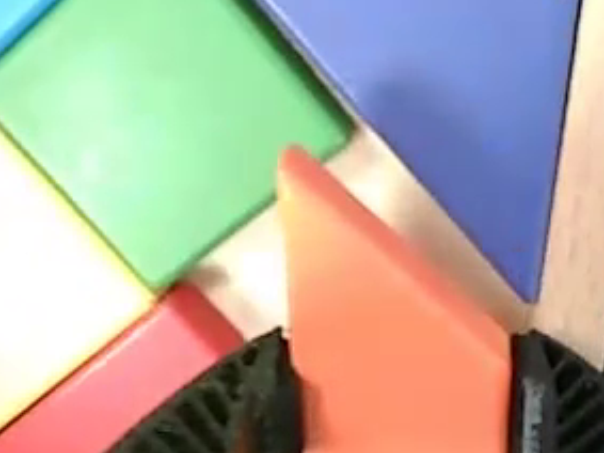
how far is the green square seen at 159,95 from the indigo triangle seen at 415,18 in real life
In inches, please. 1.4
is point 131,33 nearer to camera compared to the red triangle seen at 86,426 Yes
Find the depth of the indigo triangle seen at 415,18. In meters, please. 0.121
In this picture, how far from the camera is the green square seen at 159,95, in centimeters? 13.1
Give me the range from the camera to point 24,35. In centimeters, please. 13.1
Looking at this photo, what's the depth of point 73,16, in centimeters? 12.9
